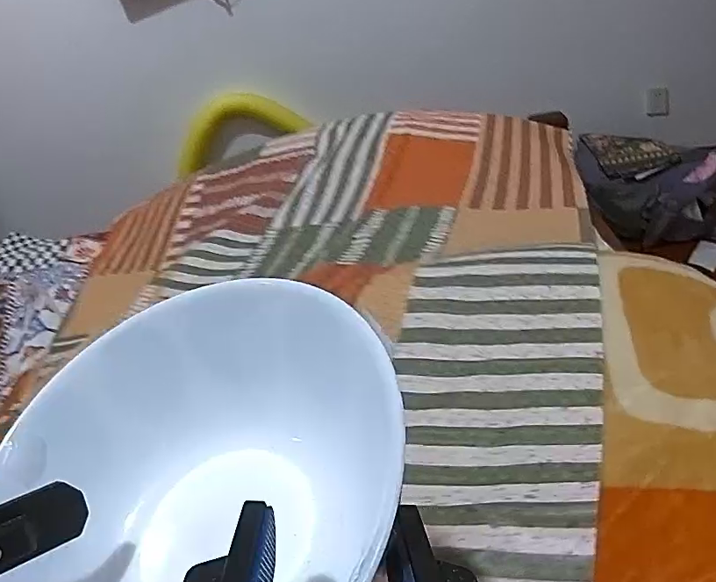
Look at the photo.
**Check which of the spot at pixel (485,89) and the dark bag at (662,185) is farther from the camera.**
spot at pixel (485,89)

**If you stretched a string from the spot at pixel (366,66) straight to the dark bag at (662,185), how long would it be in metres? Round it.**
0.8

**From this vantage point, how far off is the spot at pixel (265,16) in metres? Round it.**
1.3

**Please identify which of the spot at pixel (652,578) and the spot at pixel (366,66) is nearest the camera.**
spot at pixel (652,578)

